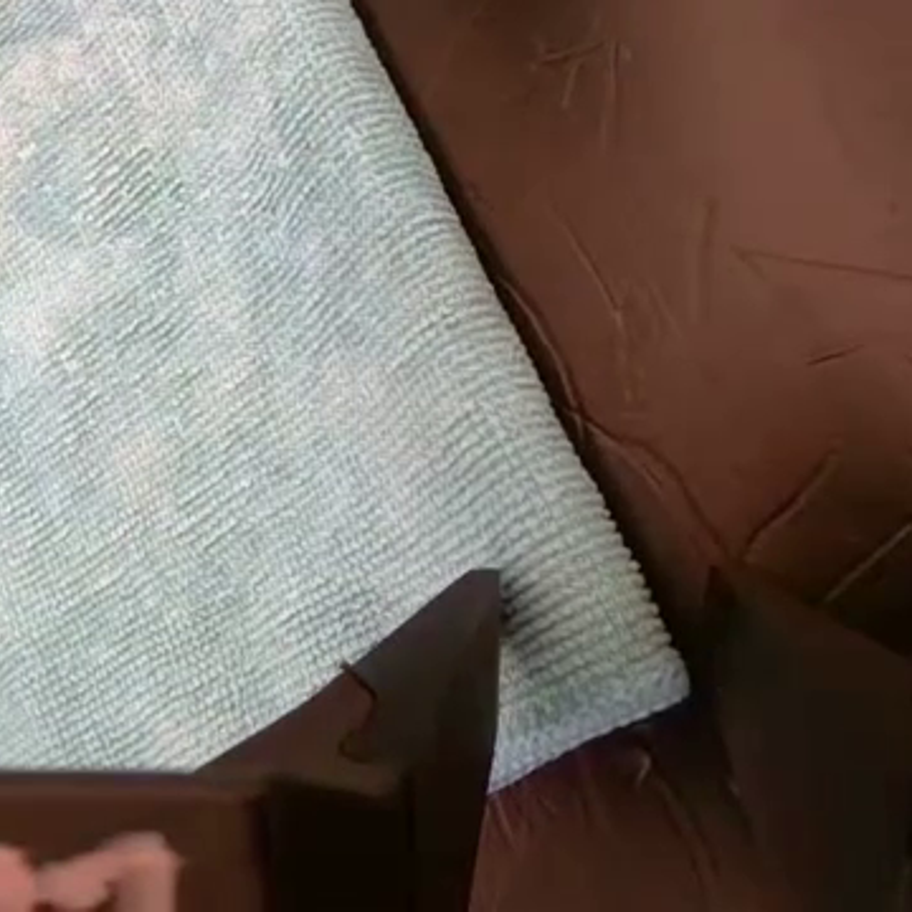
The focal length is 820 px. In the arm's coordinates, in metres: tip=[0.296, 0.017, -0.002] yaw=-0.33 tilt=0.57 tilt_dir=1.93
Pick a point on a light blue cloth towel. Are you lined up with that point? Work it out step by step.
Light blue cloth towel: pixel (150, 419)
Going straight down, the gripper lands at: (600, 599)
Gap right in the image ≈ -0.076 m
Gap up in the image ≈ 0.027 m
Image right, in the arm's axes = (cos(yaw), sin(yaw)) = (cos(-0.33), sin(-0.33)) = (0.946, -0.324)
Image up, in the arm's axes = (-sin(yaw), cos(yaw)) = (0.324, 0.946)
Move = gap right * image right + gap up * image up = -0.076 * (0.946, -0.324) + 0.027 * (0.324, 0.946) = (-0.063, 0.050) m
Target = tip + move = (0.296, 0.017) + (-0.063, 0.050) = (0.233, 0.067) m
Distance to move = sqrt((-0.063)^2 + 0.050^2) = 0.080 m
Lined up (within 0.02 m)? 0.080 >= 0.02, so no
